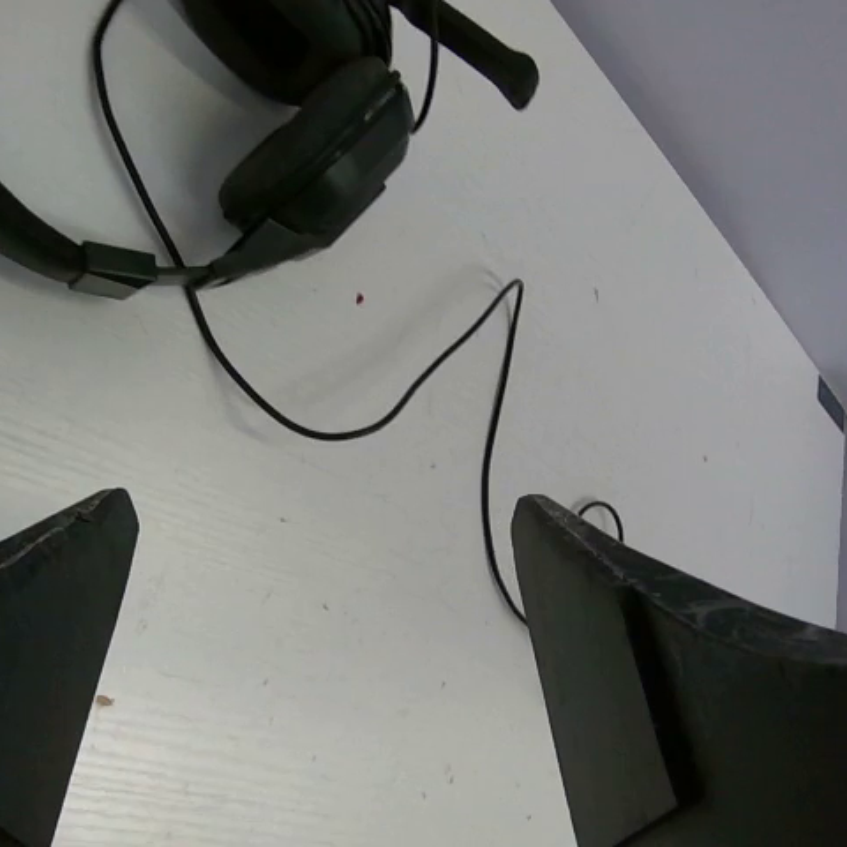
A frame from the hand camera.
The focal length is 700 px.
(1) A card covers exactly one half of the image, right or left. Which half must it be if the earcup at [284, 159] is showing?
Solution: Right.
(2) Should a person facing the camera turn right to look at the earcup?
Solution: Yes.
